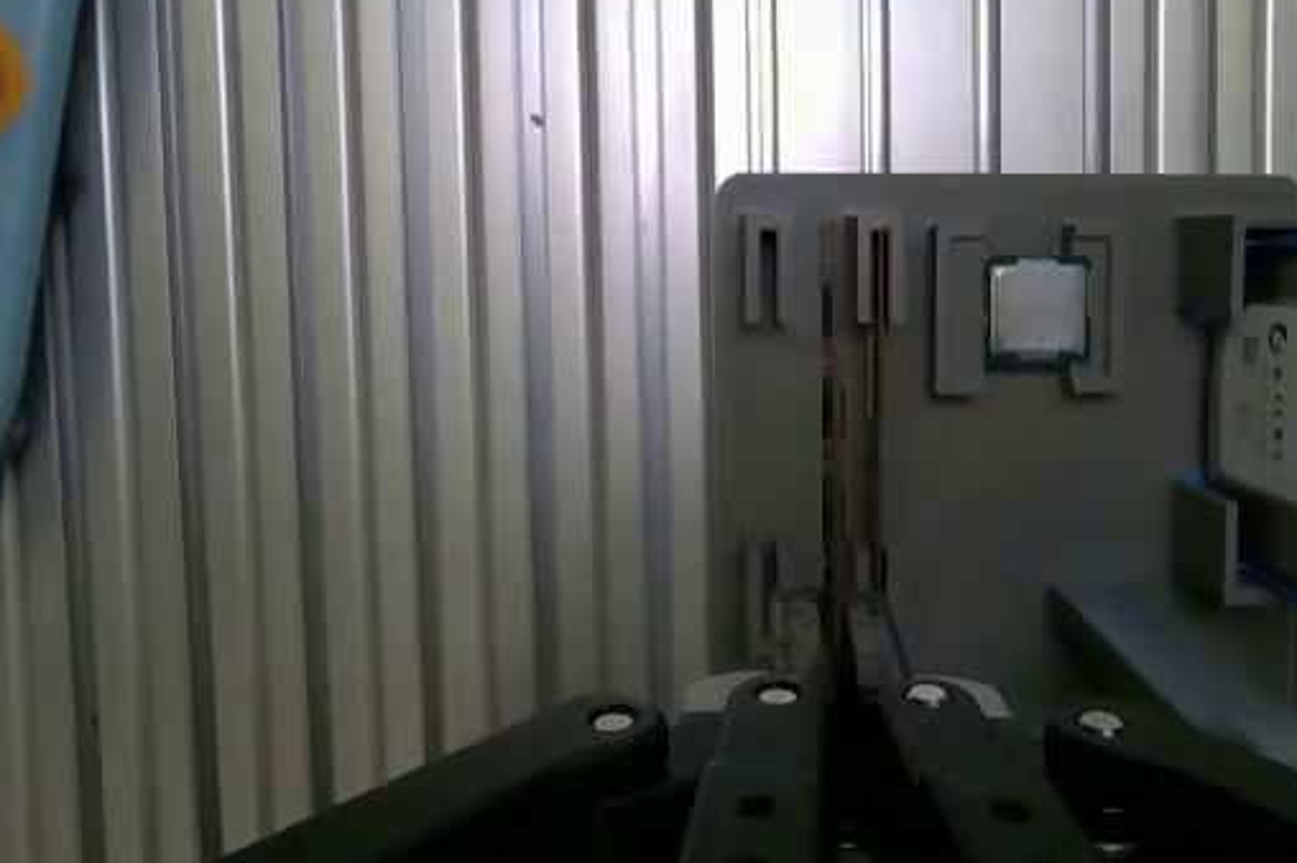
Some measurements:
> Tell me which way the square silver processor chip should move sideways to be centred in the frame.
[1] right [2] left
[2]
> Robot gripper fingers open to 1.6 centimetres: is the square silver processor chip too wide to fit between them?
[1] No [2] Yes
[2]
